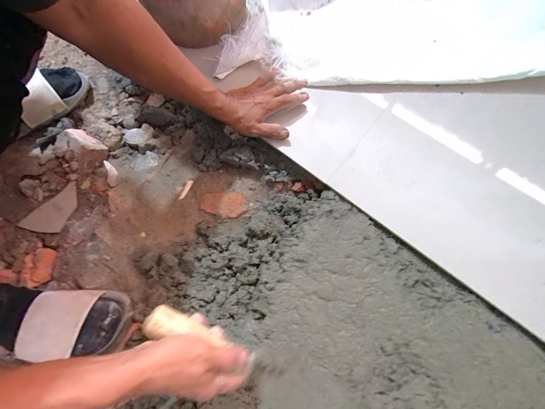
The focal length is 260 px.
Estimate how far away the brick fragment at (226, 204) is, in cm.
47.3
